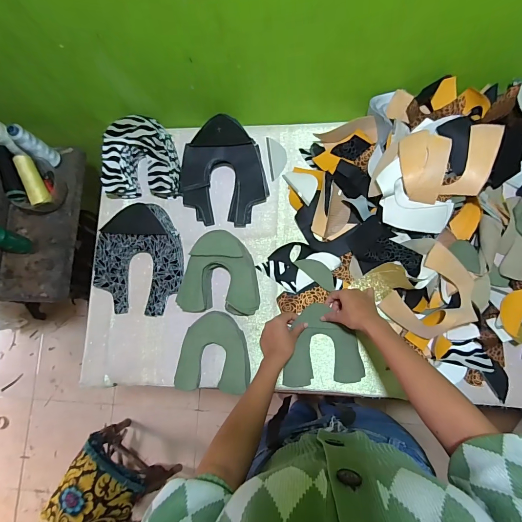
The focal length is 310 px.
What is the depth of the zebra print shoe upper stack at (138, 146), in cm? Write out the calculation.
Endpoints: (136, 114), (136, 198)
True size ≈ 18.9 cm
Size in pixels = 198 - 114 = 84 px
Depth = focal length · true size / size in pixels = 310 · 18.9 / 84 = 69.8 cm
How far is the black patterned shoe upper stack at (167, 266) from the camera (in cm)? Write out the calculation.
Endpoints: (144, 203), (144, 314)
True size ≈ 24.5 cm
Size in pixels = 314 - 203 = 111 px
Depth = focal length · true size / size in pixels = 310 · 24.5 / 111 = 68.4 cm
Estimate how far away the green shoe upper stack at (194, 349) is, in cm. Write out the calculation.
Endpoints: (220, 311), (221, 391)
True size ≈ 16.7 cm
Size in pixels = √((221 - 220)² + (391 - 311)²) = 80 px
Depth = focal length · true size / size in pixels = 310 · 16.7 / 80 = 64.7 cm
